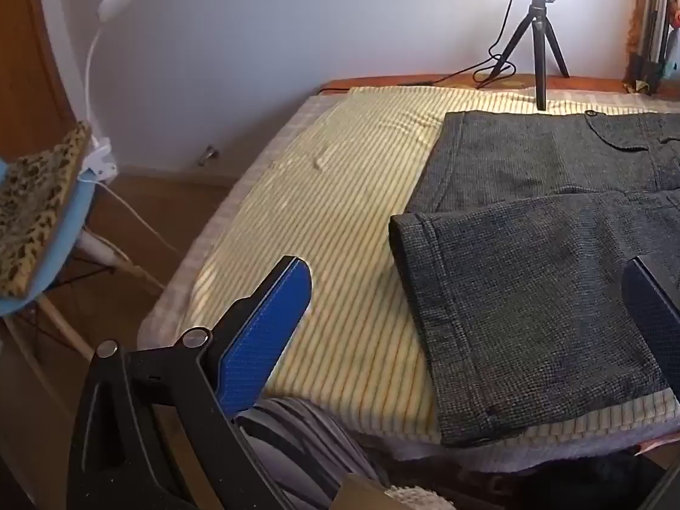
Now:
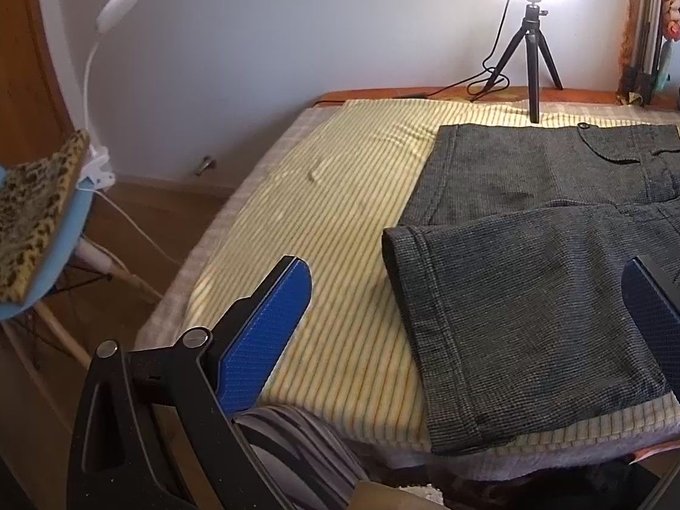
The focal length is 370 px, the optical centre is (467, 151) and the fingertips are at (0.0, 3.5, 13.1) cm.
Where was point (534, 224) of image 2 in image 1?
[543, 211]
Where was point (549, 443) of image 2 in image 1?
[559, 434]
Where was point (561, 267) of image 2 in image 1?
[571, 255]
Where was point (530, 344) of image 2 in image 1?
[541, 332]
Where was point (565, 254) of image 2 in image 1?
[575, 241]
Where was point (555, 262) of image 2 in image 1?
[564, 249]
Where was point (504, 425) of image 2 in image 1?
[515, 416]
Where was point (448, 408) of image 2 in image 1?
[458, 398]
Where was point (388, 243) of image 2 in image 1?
[395, 230]
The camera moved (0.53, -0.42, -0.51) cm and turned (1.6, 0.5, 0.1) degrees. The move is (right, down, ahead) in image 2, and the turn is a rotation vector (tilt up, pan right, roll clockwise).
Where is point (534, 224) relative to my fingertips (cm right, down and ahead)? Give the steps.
Match in image 1: (543, 211)
Lens distortion: small
Without the rotation = (543, 211) rotated by (-1.6, -0.5, -0.1) degrees = (540, 221)
Parallax in x = 540 − 534 = 6 px, too small to triangulate
Depth ≈ 35.7 cm
Right of the camera ≈ 6.6 cm
Down from the camera ≈ 7.3 cm
Offset = (right, down, depth) − fingertips = (6.6, 7.3, 35.7) − (0.0, 3.5, 13.1) = (6.6, 3.8, 22.6) cm
Between the fingers? no
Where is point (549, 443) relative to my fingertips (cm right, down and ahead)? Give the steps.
Match in image 1: (559, 434)
Lens distortion: too large to triangulate
Depth ≈ 20.3 cm
Right of the camera ≈ 6.0 cm
Down from the camera ≈ 21.4 cm
Offset = (right, down, depth) − fingertips = (6.0, 21.4, 20.3) − (0.0, 3.5, 13.1) = (6.0, 17.9, 7.2) cm
Between the fingers? no
